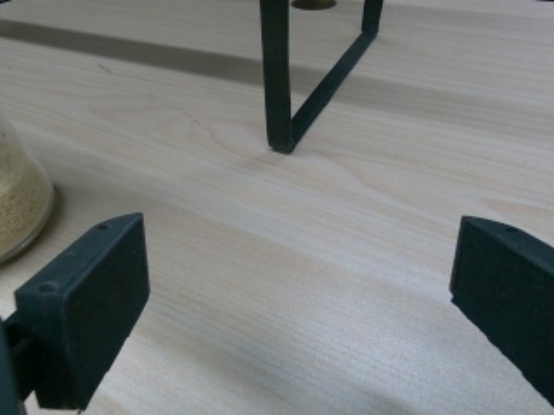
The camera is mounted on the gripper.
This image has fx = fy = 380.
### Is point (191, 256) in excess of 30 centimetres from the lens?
no

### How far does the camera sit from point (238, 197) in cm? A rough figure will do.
~14 centimetres

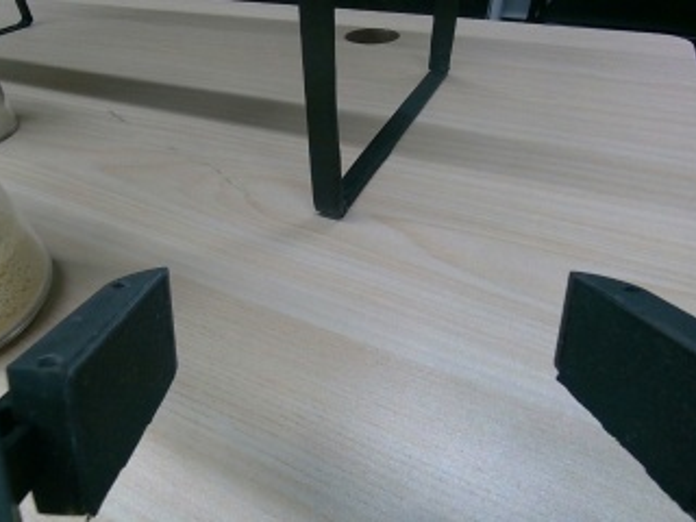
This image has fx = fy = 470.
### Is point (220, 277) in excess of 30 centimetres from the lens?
no

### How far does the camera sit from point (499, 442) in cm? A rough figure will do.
~10 centimetres

